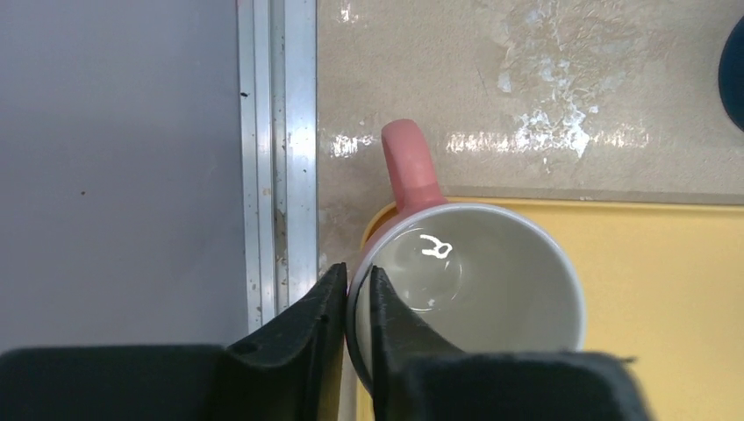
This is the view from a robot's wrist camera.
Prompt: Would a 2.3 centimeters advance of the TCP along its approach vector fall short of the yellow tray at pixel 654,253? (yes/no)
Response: yes

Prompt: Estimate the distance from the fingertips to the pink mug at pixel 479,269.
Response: That's about 5.5 centimeters.

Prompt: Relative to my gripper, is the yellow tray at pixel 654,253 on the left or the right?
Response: Confirmed: right.

